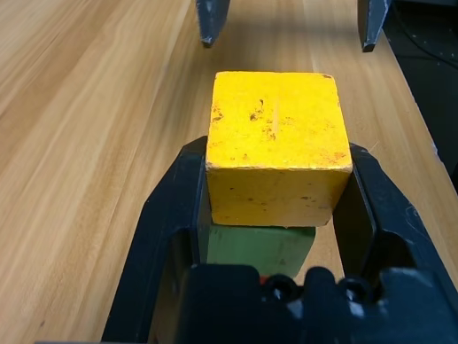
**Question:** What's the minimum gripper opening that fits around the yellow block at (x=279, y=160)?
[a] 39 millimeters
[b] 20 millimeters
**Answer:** a

